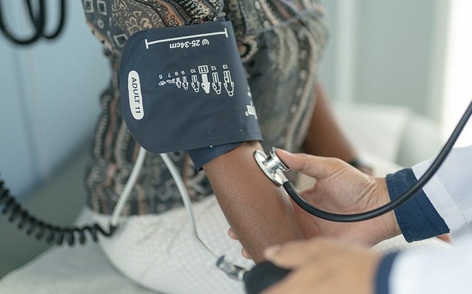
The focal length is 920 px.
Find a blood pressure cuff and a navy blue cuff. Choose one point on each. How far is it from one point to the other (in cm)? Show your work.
Blood pressure cuff: at (186, 88), depth ≈ 97.4 cm
Navy blue cuff: at (414, 209), depth ≈ 103.7 cm
Gap across the image ≈ 28.5 cm
Depth gap = 103.7 - 97.4 = 6.3 cm
Total distance = sqrt(gap across the image^2 + depth gap^2) = sqrt(28.5^2 + 6.3^2) = 29.2 cm
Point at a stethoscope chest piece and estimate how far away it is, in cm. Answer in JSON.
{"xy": [271, 166], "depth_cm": 101.5}
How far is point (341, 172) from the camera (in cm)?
108.1
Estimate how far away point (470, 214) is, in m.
1.02
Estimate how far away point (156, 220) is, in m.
1.21
